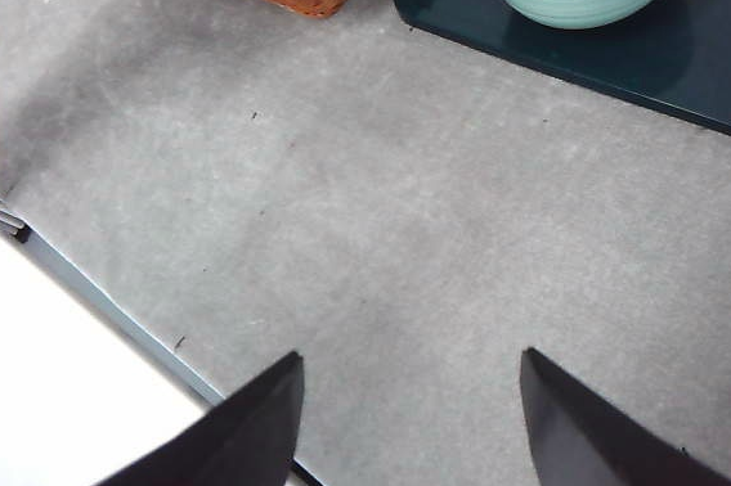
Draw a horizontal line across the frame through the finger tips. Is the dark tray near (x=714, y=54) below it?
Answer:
No.
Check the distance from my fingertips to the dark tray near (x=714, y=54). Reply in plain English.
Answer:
The dark tray near (x=714, y=54) lies roughly 10.8 in from the fingertips.
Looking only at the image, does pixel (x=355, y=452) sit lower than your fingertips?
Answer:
Yes.
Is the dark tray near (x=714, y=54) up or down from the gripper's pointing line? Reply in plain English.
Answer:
To aim directly at the dark tray near (x=714, y=54), the end effector must shift, in its own frame, up.
